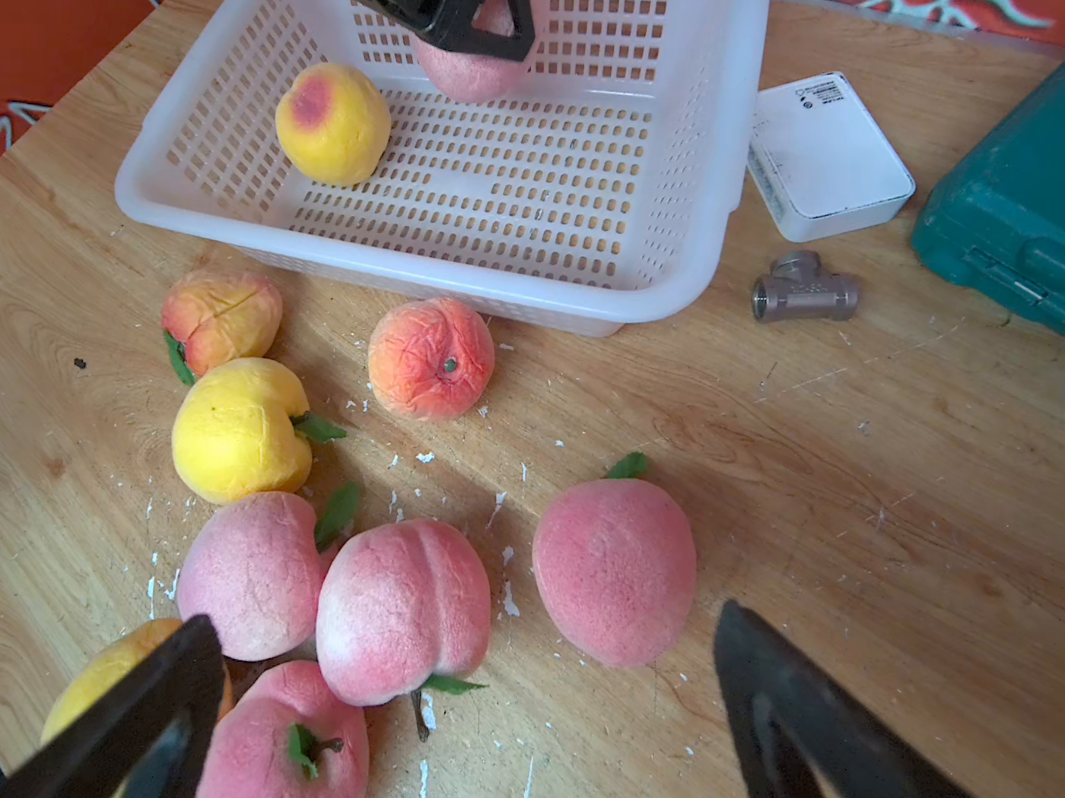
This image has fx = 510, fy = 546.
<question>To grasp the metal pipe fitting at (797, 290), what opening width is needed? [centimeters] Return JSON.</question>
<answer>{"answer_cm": 3.6}</answer>
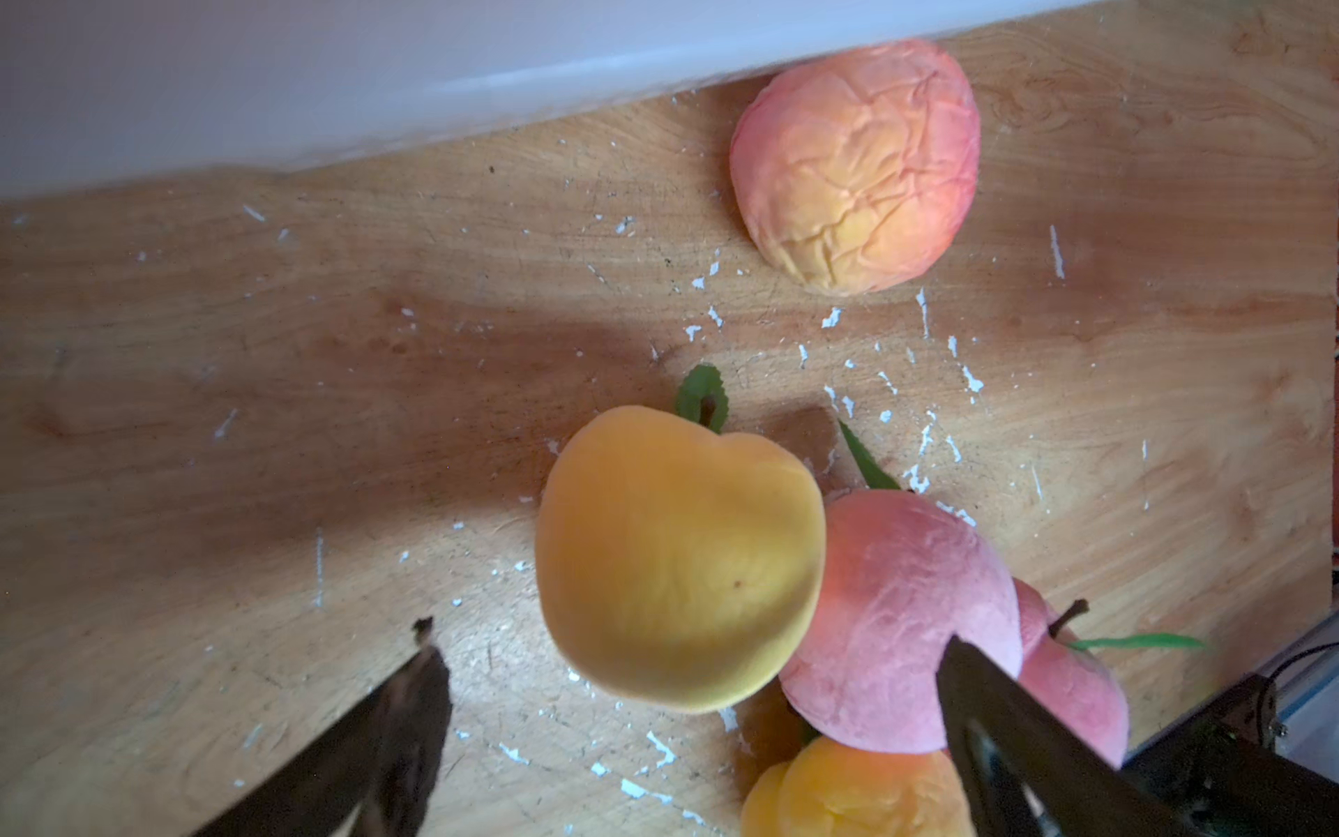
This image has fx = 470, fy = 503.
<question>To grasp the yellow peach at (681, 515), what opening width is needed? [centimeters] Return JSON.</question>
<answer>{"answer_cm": 7.0}</answer>
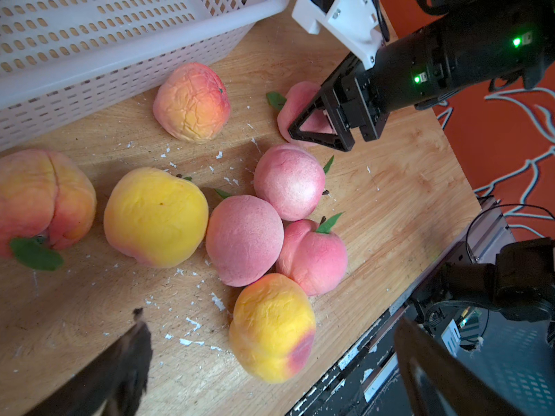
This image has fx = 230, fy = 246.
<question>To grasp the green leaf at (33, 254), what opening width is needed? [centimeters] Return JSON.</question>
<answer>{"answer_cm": 1.9}</answer>
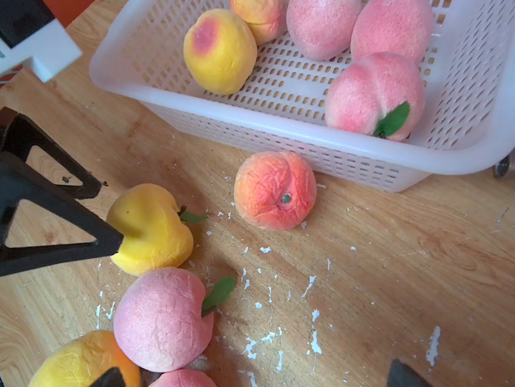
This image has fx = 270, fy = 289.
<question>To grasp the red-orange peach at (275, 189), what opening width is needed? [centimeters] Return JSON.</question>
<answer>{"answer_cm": 7.0}</answer>
